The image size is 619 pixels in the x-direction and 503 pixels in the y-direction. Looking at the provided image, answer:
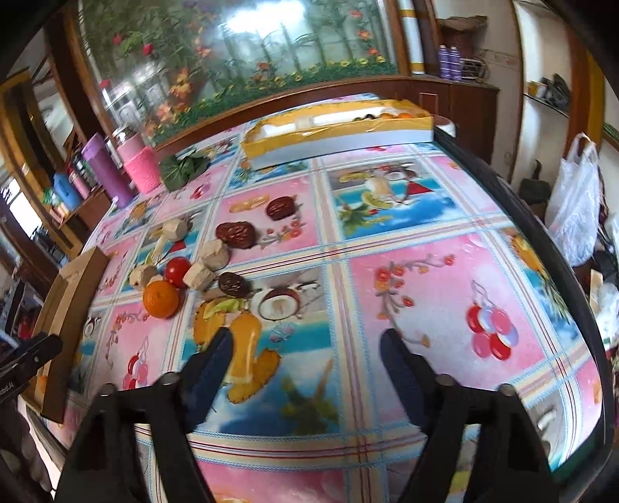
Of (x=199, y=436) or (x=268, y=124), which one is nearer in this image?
(x=199, y=436)

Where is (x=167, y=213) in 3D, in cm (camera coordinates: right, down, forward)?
(-22.9, -8.8, 33.9)

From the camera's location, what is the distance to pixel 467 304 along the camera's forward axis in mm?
136

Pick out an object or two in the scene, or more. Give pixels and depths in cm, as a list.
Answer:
- yellow box (341, 130): 28.5 cm
- red tomato (177, 271): 20.1 cm

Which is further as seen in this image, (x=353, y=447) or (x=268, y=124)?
(x=268, y=124)

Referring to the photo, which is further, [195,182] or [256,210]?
[195,182]

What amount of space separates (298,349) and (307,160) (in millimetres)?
274

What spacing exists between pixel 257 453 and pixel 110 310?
0.862 feet

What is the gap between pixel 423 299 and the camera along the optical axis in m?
0.149

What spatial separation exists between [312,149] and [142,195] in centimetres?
45.4

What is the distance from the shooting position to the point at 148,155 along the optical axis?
41.5 centimetres

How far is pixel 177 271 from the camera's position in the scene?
0.201 metres

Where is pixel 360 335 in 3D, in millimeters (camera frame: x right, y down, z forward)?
(35, 44, 146)

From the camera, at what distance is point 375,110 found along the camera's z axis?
0.396 meters

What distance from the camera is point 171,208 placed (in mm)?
346

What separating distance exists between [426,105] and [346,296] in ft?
4.573

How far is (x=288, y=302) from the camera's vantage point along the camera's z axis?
17.7 cm

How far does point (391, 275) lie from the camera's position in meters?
0.170
